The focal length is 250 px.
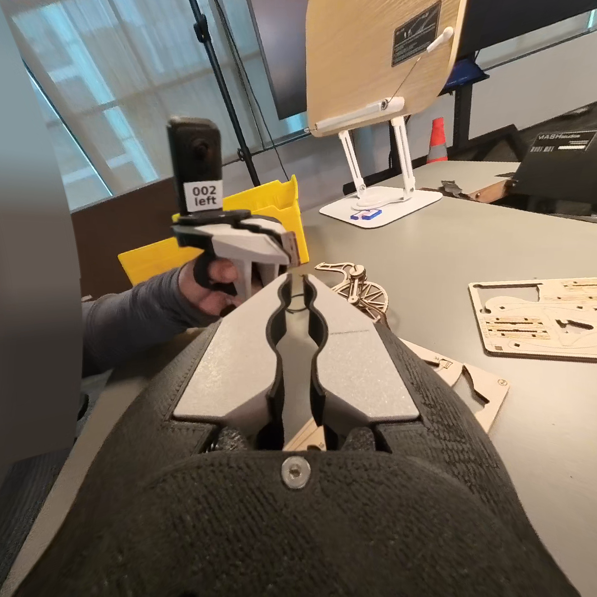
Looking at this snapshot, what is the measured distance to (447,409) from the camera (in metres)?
0.065

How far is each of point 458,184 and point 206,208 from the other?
47.8cm

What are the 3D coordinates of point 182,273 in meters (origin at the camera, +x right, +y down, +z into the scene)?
(-0.121, -0.026, 0.261)

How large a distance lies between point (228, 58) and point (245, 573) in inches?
118.99

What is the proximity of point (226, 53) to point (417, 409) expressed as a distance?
3012mm

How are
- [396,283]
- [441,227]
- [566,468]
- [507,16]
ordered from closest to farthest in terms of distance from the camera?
[566,468] → [396,283] → [441,227] → [507,16]

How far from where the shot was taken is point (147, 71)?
204.9cm

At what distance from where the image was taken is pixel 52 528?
178 mm

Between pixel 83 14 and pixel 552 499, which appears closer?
pixel 552 499

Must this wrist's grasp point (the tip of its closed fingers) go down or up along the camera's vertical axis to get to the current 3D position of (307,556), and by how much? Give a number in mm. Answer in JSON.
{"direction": "down", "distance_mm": 55}

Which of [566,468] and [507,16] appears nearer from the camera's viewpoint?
[566,468]

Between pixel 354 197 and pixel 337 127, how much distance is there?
162mm

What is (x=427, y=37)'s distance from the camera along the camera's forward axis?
0.305 metres

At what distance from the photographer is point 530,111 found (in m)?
2.932

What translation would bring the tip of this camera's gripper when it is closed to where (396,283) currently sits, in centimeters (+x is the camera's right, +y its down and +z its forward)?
(11.5, -0.4, 13.7)

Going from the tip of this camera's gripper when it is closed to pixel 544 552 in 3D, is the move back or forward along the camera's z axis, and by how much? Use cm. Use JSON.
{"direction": "back", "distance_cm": 11.0}

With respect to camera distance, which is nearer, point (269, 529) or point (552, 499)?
point (269, 529)

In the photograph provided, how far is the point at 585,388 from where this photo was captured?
152mm

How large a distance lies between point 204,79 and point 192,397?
292.7 cm

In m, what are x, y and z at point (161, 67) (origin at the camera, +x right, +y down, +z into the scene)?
(-1.126, -1.894, 2.055)

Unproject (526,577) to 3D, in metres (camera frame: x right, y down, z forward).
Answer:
(0.035, 0.043, 0.038)

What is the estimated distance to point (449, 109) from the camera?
253.0 centimetres

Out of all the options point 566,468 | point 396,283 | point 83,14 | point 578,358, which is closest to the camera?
point 566,468

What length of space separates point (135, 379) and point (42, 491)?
0.353ft

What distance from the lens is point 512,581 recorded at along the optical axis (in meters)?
0.038

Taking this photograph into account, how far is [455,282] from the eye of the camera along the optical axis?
0.865 feet

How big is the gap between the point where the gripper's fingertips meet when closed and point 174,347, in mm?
240
